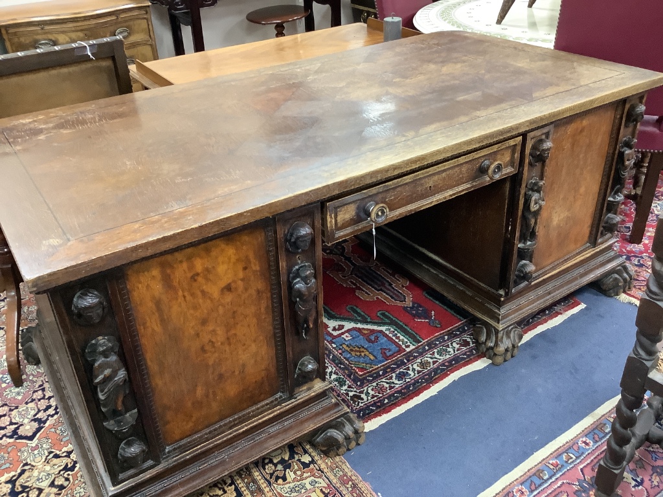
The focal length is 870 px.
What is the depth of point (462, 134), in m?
2.25
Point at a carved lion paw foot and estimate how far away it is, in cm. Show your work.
Location: (340, 436)
Edge pixels: (316, 446), (363, 424)
Size in the image = sqrt((363 - 316)**2 + (446 - 424)**2) = 52 px
True size ~ 14.6 cm
Depth = focal length * true size / size in the image = 870 * 14.6 / 52 = 244.3 cm
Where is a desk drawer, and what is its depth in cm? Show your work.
Location: (418, 191)
Edge pixels: (325, 226), (520, 149)
Size in the image = sqrt((520 - 325)**2 + (226 - 149)**2) = 210 px
True size ~ 54.7 cm
Depth = focal length * true size / size in the image = 870 * 54.7 / 210 = 226.6 cm
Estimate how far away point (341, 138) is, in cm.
224.0
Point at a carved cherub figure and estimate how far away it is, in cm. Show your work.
Location: (108, 375)
Edge pixels: (100, 336), (116, 417)
Size in the image = sqrt((116 - 100)**2 + (417 - 336)**2) = 83 px
True size ~ 18.7 cm
Depth = focal length * true size / size in the image = 870 * 18.7 / 83 = 196.0 cm
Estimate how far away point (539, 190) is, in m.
2.54
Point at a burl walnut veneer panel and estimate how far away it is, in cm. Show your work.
Location: (207, 330)
Edge pixels: (197, 431), (213, 241)
Size in the image = sqrt((213 - 197)**2 + (431 - 241)**2) = 191 px
True size ~ 46.6 cm
Depth = focal length * true size / size in the image = 870 * 46.6 / 191 = 212.3 cm
